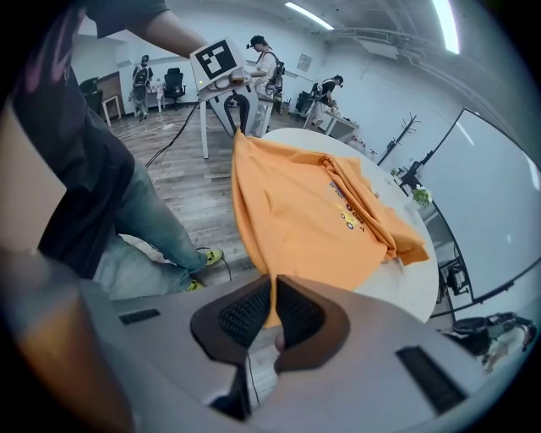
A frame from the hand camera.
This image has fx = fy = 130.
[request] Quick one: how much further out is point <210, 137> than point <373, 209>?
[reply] 55.4 inches
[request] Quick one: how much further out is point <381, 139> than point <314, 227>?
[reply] 76.9 inches
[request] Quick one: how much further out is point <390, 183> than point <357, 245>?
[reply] 15.1 inches
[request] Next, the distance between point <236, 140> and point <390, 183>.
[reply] 33.0 inches
